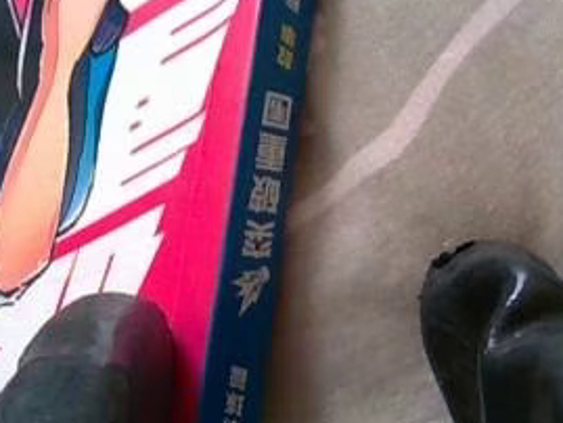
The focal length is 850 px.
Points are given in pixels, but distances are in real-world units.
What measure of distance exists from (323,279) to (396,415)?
0.019 m

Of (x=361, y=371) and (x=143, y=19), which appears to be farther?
(x=143, y=19)

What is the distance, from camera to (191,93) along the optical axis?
11.3 centimetres

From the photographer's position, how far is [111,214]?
11.3 cm

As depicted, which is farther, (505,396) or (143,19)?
(143,19)

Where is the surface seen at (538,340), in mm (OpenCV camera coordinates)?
(28, 14, 89)

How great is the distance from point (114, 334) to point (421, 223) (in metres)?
0.038

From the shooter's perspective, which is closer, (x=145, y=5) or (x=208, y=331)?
(x=208, y=331)

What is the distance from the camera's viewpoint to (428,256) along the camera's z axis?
0.098 m

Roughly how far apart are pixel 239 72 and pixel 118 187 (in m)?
0.023

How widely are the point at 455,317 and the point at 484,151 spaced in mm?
20

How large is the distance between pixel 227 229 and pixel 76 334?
0.85 inches

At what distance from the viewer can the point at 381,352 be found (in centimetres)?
9.6

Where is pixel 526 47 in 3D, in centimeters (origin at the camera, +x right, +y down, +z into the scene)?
(2.9, -1.9, 10.1)

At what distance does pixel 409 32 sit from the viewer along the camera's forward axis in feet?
0.358

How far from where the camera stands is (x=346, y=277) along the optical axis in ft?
0.331

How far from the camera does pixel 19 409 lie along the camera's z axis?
78 mm

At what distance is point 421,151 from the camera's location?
0.103 meters

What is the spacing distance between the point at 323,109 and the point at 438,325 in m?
0.033

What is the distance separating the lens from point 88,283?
0.111 m

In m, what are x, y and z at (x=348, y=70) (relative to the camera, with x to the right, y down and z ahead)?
(0.009, -0.018, 0.111)
